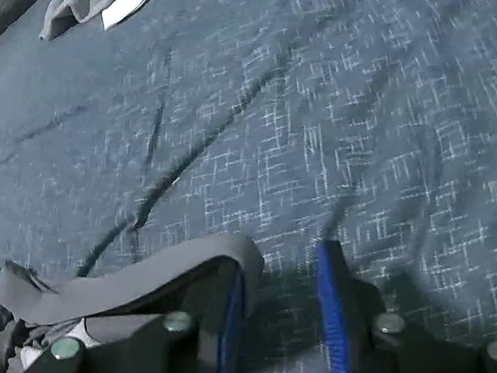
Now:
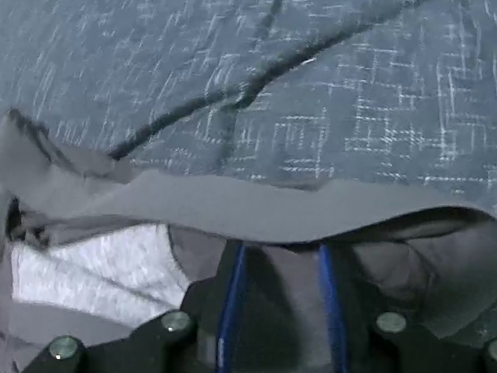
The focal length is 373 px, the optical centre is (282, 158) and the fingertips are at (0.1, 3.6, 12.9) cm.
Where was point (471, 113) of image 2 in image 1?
[282, 181]
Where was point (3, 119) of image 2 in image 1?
[3, 269]
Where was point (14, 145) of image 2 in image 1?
[14, 285]
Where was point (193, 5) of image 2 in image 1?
[105, 158]
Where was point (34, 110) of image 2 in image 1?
[24, 259]
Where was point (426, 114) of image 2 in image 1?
[250, 195]
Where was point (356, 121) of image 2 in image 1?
[205, 216]
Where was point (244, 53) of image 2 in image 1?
[135, 189]
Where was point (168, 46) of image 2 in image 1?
[95, 194]
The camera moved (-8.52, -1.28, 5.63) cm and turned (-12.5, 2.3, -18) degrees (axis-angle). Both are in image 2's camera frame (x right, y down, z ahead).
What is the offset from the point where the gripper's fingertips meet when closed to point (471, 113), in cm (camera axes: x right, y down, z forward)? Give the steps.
Match in image 1: (282, 181)
Lens distortion: too large to triangulate
Depth ≈ 14.4 cm
Right of the camera ≈ 8.1 cm
Down from the camera ≈ -1.9 cm
From the fingertips = (right, down, depth) − fingertips = (8.1, -1.9, 14.4) − (0.1, 3.6, 12.9) = (8.0, -5.5, 1.5) cm
Between the fingers? no
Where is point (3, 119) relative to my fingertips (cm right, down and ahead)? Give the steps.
Match in image 1: (3, 269)
Lens distortion: too large to triangulate
Depth ≈ 16.8 cm
Right of the camera ≈ -16.0 cm
Down from the camera ≈ -2.2 cm
From the fingertips = (right, down, depth) − fingertips = (-16.0, -2.2, 16.8) − (0.1, 3.6, 12.9) = (-16.1, -5.8, 3.9) cm
Between the fingers? no
